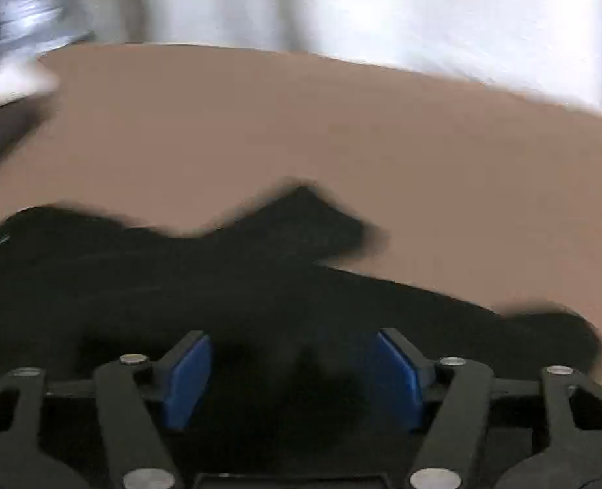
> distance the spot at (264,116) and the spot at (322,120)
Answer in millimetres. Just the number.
63
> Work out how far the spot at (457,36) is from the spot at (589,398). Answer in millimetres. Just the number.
646
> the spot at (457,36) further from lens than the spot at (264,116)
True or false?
true
